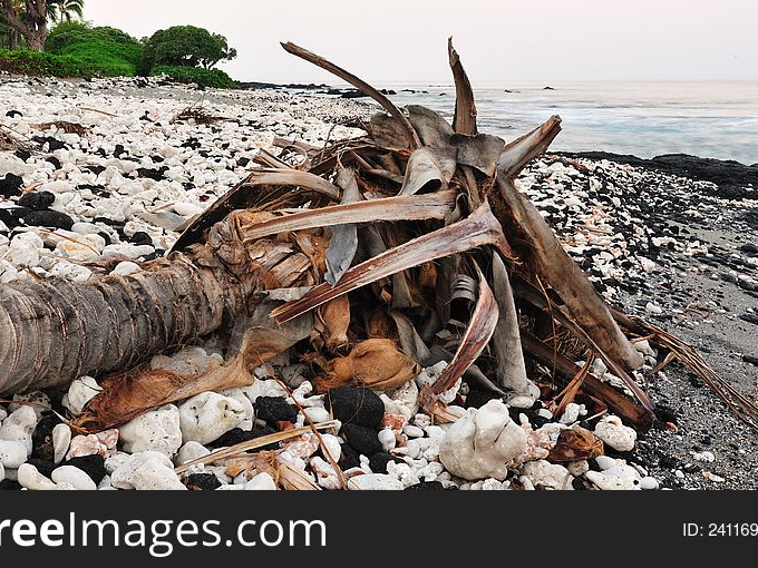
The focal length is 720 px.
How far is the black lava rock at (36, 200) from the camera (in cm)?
390.2
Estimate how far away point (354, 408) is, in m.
2.314
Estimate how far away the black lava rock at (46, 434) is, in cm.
205.1
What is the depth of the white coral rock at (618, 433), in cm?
243.6
